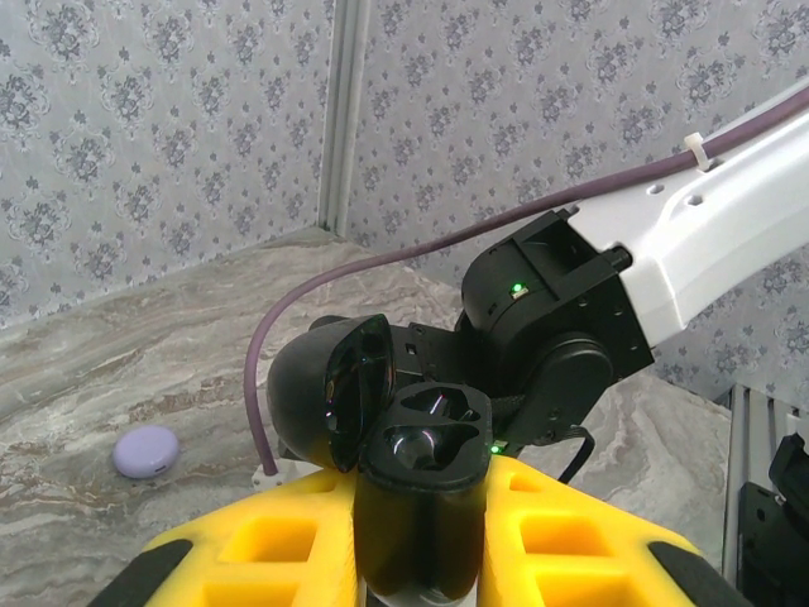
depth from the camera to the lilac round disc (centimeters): 40.9
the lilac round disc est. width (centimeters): 5.0
